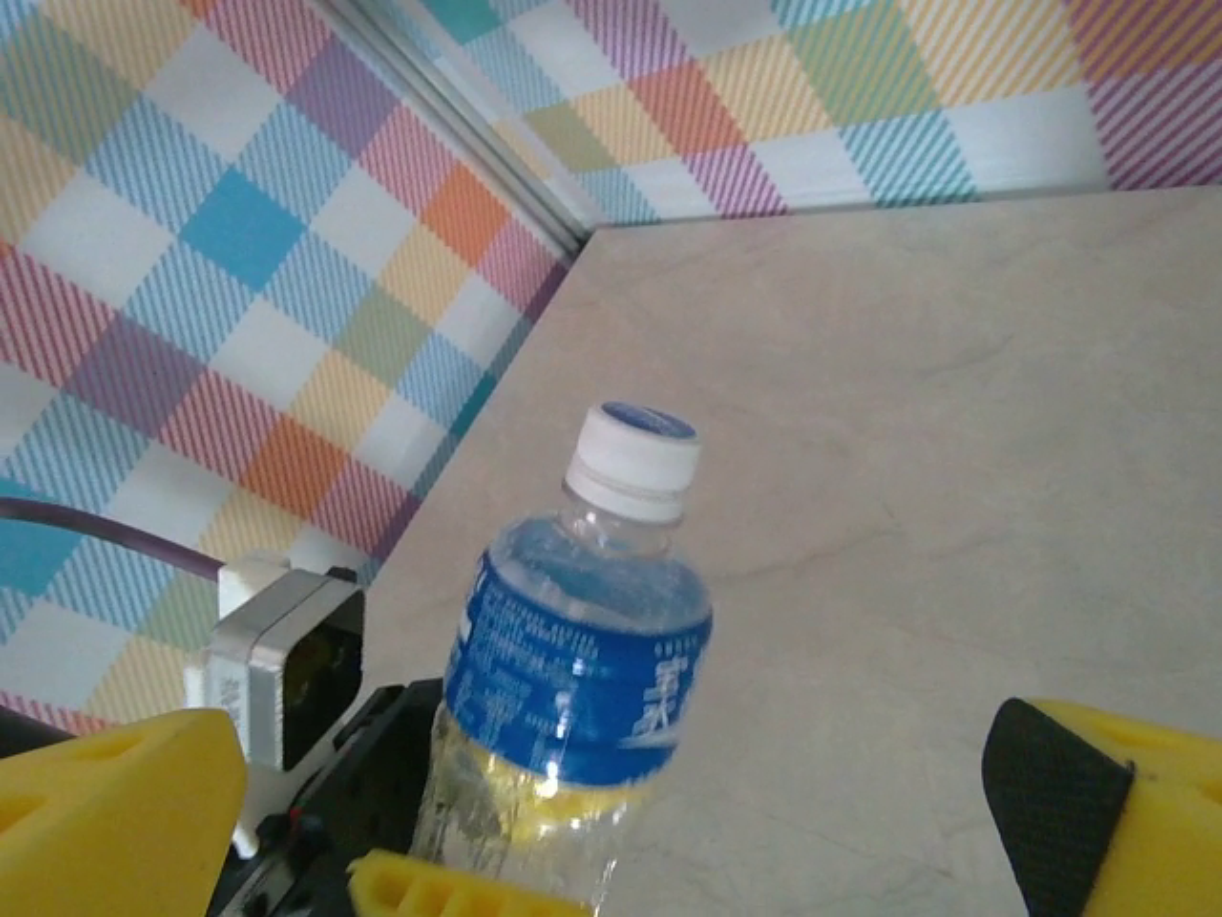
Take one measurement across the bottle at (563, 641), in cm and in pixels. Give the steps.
Actual size ~ 6.0 cm
Edge pixels: (464, 612), (694, 681)
Size in pixels = sqrt((694 - 464)**2 + (681 - 612)**2) = 240 px
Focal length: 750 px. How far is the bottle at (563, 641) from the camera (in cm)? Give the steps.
Distance from the camera = focal length * actual size / size in pixels = 750 * 6.0 / 240 = 18.8 cm
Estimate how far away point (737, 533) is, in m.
0.533
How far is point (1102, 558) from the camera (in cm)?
37.6
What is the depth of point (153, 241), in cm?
68.5
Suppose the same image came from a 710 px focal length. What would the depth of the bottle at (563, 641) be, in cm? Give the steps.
Distance from the camera = focal length * actual size / size in pixels = 710 * 6.0 / 240 = 17.8 cm
